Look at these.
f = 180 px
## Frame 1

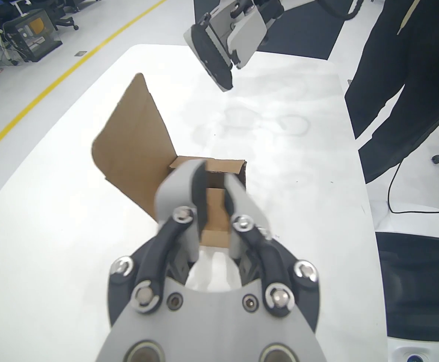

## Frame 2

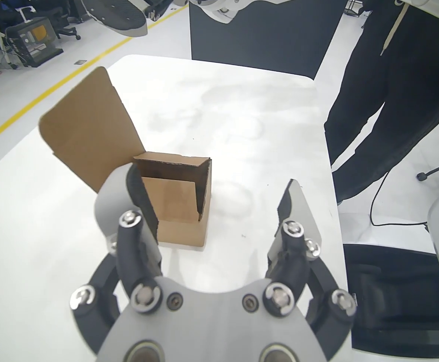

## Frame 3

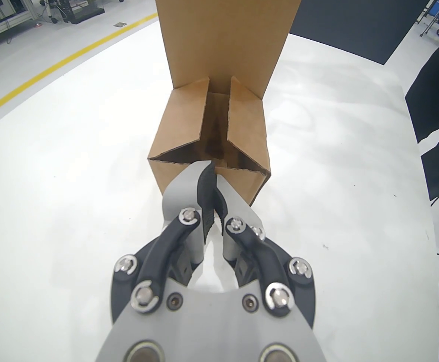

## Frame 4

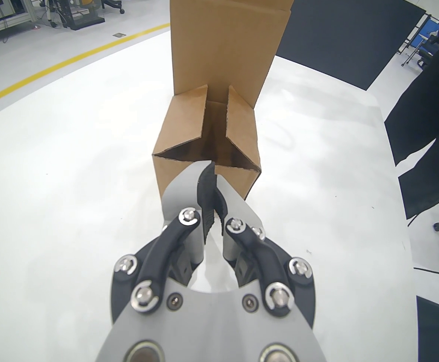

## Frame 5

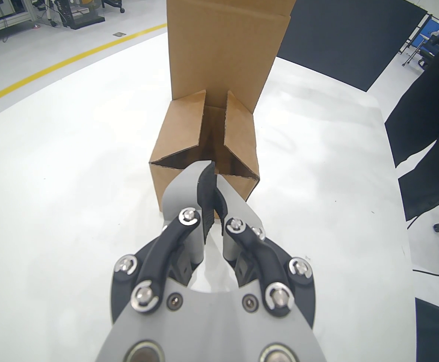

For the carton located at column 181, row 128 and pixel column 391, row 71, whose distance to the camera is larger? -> pixel column 391, row 71
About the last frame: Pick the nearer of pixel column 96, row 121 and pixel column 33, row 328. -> pixel column 33, row 328
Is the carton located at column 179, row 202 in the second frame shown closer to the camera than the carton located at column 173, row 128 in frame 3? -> No.
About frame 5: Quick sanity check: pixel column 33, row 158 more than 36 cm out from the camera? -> No.
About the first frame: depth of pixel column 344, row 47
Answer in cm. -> 201.1
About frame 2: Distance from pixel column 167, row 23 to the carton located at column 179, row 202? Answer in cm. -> 389.2
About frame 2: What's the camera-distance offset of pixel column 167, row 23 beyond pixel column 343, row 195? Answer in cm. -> 192.5
